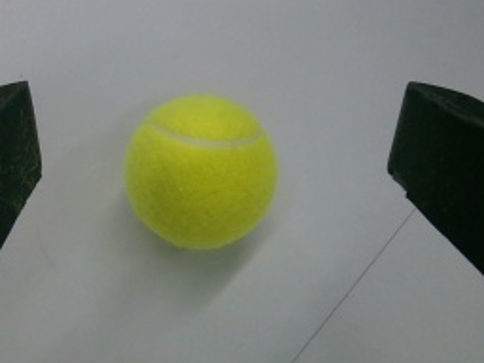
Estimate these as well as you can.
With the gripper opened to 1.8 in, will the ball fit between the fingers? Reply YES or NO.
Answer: NO
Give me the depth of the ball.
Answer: Approximately 6 in.
